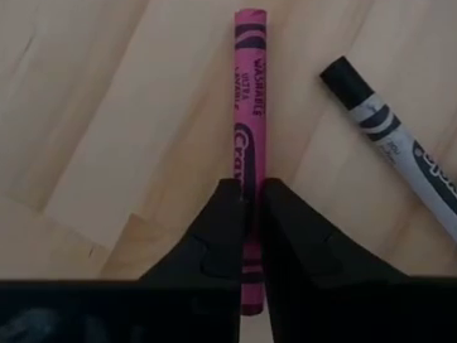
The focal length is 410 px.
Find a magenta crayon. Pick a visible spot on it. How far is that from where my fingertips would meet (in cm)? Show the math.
Where the fingertips would meet: at (250, 202), depth: about 11.0 cm
Magenta crayon: at (246, 101), depth: about 10.0 cm
Ahead = object depth - fingertip depth = 10.0 - 11.0 = -1.0 cm
Right of the fingertips: about -0.2 cm
Down from the fingertips: about -2.6 cm
Distance = sqrt(ahead^2 + right^2 + down^2) = sqrt((-1.0)^2 + (-0.2)^2 + (-2.6)^2) = 2.8 cm
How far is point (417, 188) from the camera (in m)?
0.102
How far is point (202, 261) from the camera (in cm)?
6.4
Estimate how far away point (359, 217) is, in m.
0.105
